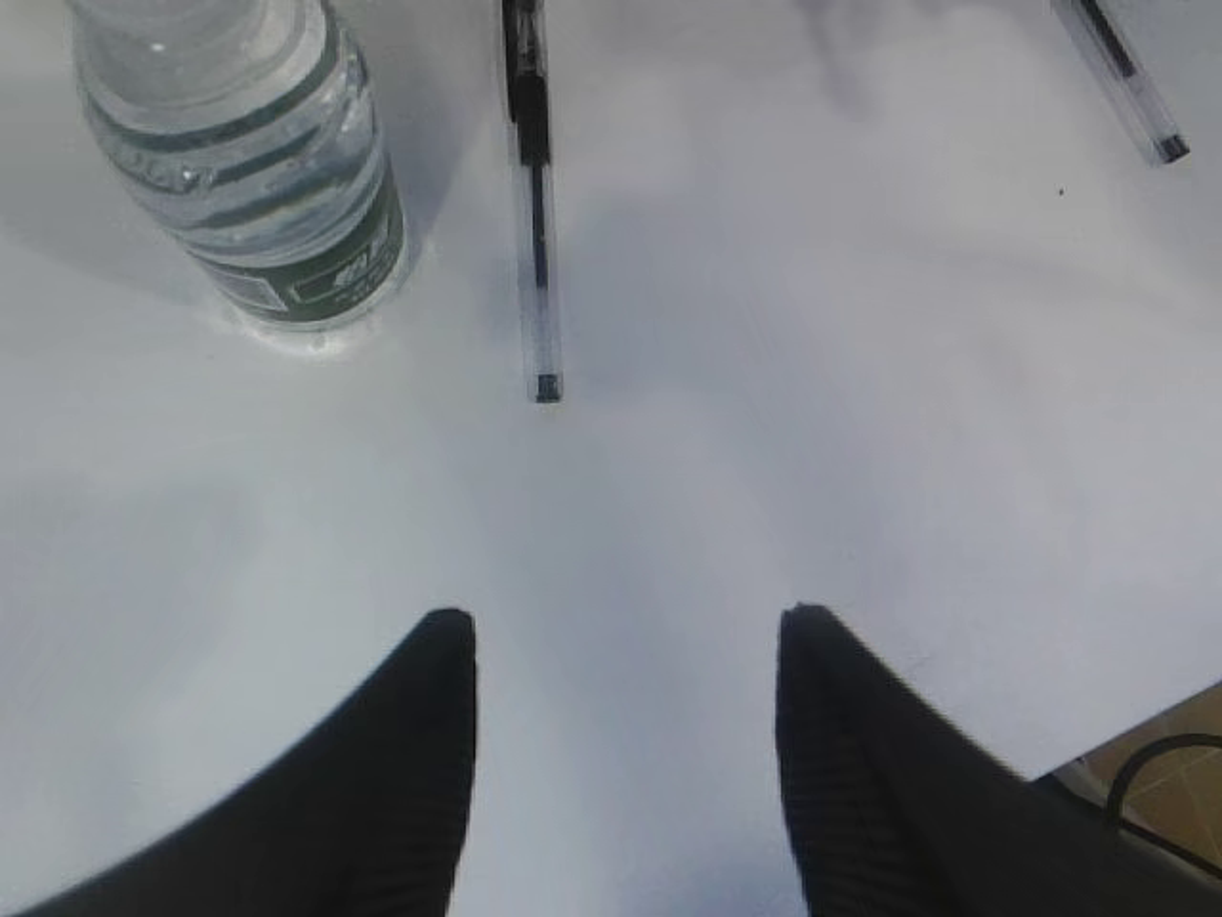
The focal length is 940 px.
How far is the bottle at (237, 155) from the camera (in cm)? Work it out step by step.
Actual span ≈ 5.5 cm
Endpoints: (125, 181), (378, 123)
Span in the image = √((378 − 125)² + (181 − 123)²) = 260 px
Distance = focal length × actual span / span in the image = 940 × 5.5 / 260 = 19.9 cm
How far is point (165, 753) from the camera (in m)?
0.284
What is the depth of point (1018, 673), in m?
0.328
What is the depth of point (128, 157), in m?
0.188
